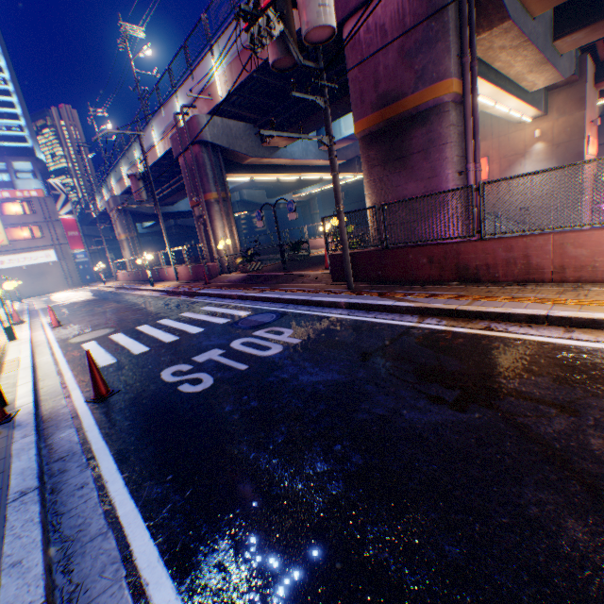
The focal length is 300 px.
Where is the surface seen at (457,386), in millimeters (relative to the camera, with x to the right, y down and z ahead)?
(1880, 1023, 3656)

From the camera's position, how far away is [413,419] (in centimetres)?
321

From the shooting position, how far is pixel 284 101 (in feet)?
57.1

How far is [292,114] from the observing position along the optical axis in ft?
55.4

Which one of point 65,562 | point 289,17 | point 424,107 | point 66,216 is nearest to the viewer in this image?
point 65,562

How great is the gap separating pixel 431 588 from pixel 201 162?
20162 millimetres

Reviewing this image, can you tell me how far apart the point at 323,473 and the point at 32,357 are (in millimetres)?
8807

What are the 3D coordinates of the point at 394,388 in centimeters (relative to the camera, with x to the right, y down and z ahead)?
(118, 110, 385)

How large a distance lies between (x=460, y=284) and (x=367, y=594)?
6.92 meters

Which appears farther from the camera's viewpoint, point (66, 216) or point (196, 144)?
point (66, 216)

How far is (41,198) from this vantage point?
125 ft

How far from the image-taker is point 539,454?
251 centimetres

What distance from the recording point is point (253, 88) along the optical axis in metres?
15.9

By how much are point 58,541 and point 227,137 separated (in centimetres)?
1987

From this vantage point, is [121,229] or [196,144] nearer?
[196,144]

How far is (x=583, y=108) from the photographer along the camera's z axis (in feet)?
58.8

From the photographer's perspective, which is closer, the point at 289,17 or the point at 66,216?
the point at 289,17

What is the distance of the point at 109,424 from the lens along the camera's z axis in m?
4.20

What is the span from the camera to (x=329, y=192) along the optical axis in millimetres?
63875

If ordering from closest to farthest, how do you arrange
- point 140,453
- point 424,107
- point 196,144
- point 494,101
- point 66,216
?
point 140,453
point 424,107
point 494,101
point 196,144
point 66,216

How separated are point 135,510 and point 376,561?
209 cm

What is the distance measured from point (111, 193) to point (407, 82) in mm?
38142

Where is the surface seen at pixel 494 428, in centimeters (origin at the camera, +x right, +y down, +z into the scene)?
(184, 121, 288)
